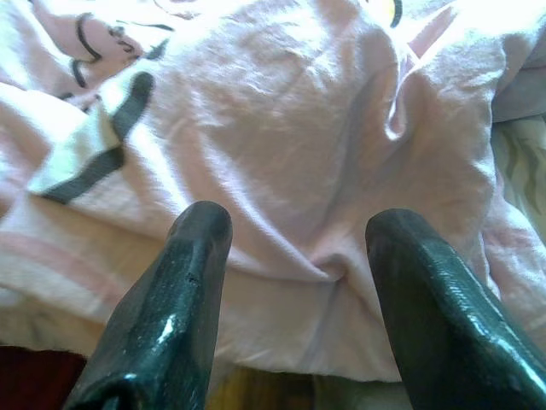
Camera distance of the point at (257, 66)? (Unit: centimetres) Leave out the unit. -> 14.8
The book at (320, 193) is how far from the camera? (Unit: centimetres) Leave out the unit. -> not in frame
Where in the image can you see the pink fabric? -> (299, 154)
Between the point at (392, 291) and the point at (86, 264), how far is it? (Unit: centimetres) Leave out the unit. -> 13.2
